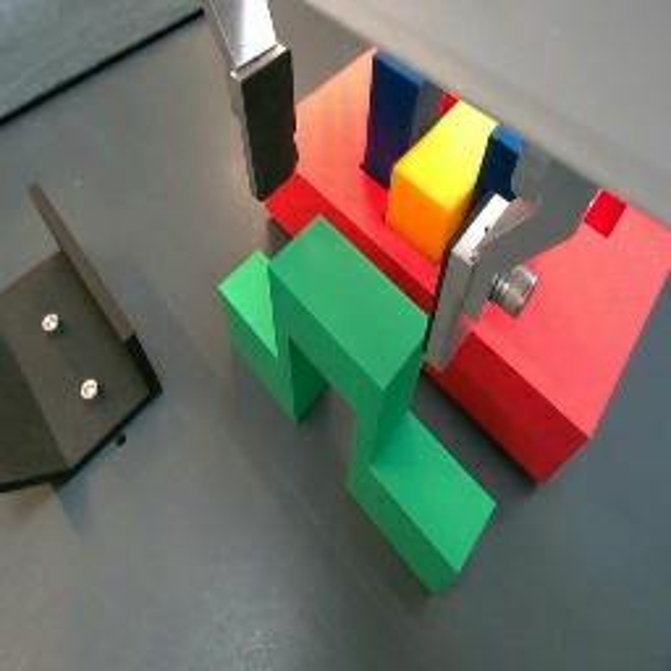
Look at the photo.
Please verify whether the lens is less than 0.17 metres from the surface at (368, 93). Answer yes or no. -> no
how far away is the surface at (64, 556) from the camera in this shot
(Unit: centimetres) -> Approximately 20.9 centimetres.
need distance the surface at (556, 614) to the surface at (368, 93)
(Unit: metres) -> Best guess: 0.265 metres.
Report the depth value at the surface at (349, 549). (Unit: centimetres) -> Somewhere near 21.3 centimetres.
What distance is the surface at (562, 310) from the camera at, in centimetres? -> Roughly 21.2 centimetres.
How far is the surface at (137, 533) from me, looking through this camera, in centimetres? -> Roughly 21.5 centimetres.
